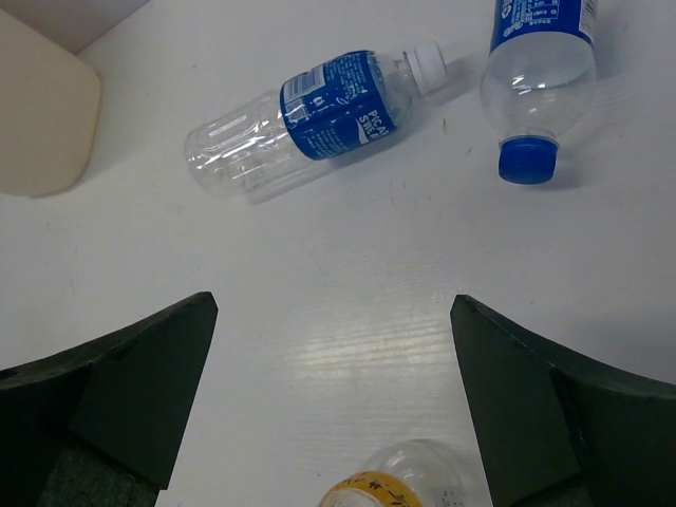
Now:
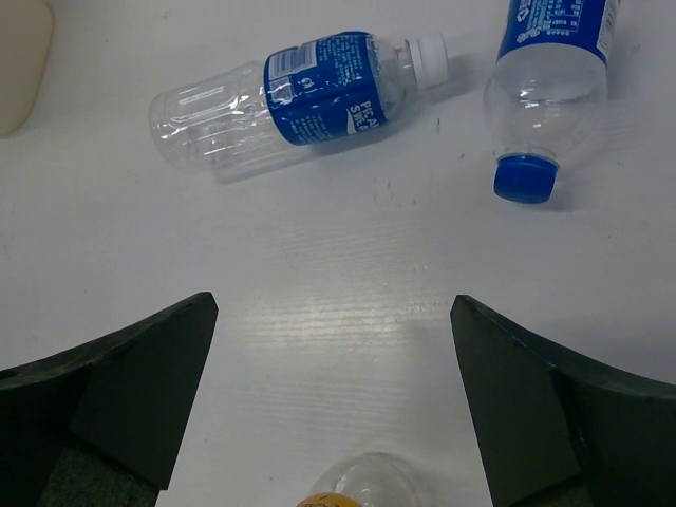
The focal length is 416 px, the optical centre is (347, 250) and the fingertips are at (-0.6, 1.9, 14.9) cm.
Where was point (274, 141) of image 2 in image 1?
[295, 158]
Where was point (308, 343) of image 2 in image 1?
[343, 342]
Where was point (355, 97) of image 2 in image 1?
[362, 108]
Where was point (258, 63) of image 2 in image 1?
[274, 91]
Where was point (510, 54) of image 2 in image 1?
[499, 48]
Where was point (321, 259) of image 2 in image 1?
[348, 262]
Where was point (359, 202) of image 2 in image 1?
[378, 205]
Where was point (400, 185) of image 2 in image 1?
[415, 184]
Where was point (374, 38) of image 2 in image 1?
[375, 54]
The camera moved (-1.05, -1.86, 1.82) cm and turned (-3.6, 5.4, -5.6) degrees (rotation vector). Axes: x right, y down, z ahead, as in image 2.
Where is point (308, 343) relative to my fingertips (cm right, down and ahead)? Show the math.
Same point in image 1: (343, 342)
Lens distortion: small
Corrected for the turn = (343, 342) rotated by (3.6, -5.4, 5.6) degrees = (296, 313)
Shift in y = 313 − 343 = -30 px
Pixels from centre = 313 − 250 = 63 px
Depth = (focal length × move down − pixels from centre × move ahead) ÷ shift = (416 × (-1.86) − 63 × 1.82) ÷ (-30) = (-773.76 − 114.66) ÷ (-30) = -888.42 ÷ (-30) = 29.6 cm
Right of the camera = (x − centre x) × depth ÷ focal length = (308 − 347) × 29.6 ÷ 416 = -2.8 cm
Down from the camera = (y − centre y) × depth ÷ focal length = (343 − 250) × 29.6 ÷ 416 = 6.6 cm
Offset = (right, down, depth) − fingertips = (-2.8, 6.6, 29.6) − (-0.6, 1.9, 14.9) = (-2.2, 4.7, 14.7) cm
Would closing now pinch that exact spot? no
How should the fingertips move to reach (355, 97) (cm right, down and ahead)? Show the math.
Same point in image 1: (362, 108)
Lens distortion: small
Corrected for the turn = (362, 108) rotated by (3.6, -5.4, 5.6) degrees = (338, 79)
Shift in y = 79 − 97 = -18 px
Pixels from centre = 79 − 250 = -171 px
Depth = (focal length × move down − pixels from centre × move ahead) ÷ shift = (416 × (-1.86) − (-171) × 1.82) ÷ (-18) = (-773.76 − (-311.22)) ÷ (-18) = -462.54 ÷ (-18) = 25.7 cm
Right of the camera = (x − centre x) × depth ÷ focal length = (355 − 347) × 25.7 ÷ 416 = 0.5 cm
Down from the camera = (y − centre y) × depth ÷ focal length = (97 − 250) × 25.7 ÷ 416 = -9.5 cm
Offset = (right, down, depth) − fingertips = (0.5, -9.5, 25.7) − (-0.6, 1.9, 14.9) = (1.1, -11.4, 10.8) cm
Would closing now pinch that exact spot? no
